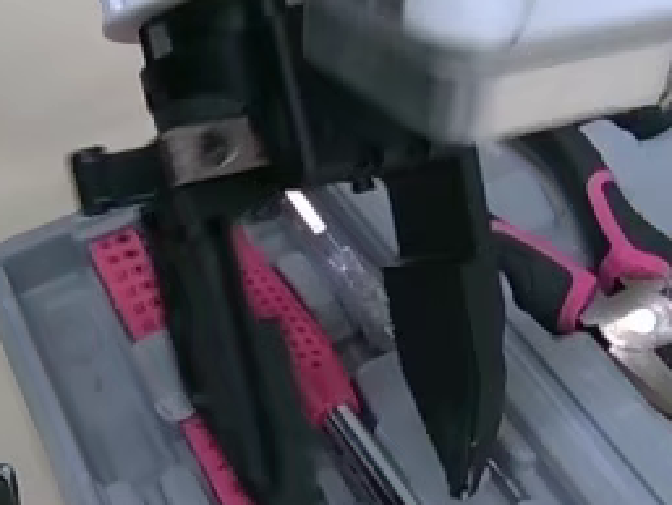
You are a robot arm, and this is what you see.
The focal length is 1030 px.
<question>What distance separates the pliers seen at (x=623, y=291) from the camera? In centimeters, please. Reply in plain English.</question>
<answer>The pliers seen at (x=623, y=291) sits 29.3 centimeters from the camera.</answer>
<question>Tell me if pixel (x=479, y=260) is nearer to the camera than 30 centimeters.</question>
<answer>yes</answer>
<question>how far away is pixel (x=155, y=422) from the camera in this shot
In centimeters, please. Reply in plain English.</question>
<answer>Along the camera's viewing axis, pixel (x=155, y=422) is 27.3 centimeters out.</answer>
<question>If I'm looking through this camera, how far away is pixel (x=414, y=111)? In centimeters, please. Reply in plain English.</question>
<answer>The distance between the lens and pixel (x=414, y=111) is 13.0 centimeters.</answer>
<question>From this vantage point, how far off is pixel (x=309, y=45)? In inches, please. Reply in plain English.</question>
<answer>Pixel (x=309, y=45) sits 5.8 inches from the camera.</answer>
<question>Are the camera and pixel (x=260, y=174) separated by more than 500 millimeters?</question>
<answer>no</answer>
